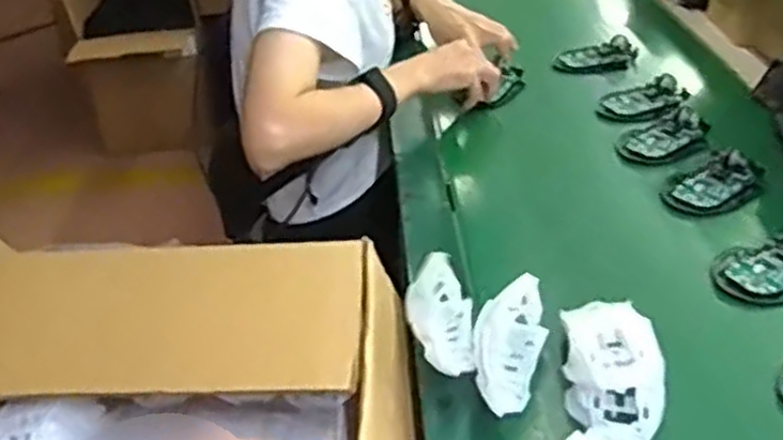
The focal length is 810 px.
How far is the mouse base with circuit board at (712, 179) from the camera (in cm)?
83.2
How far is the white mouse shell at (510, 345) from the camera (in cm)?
61.1
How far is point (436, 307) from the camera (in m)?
0.617
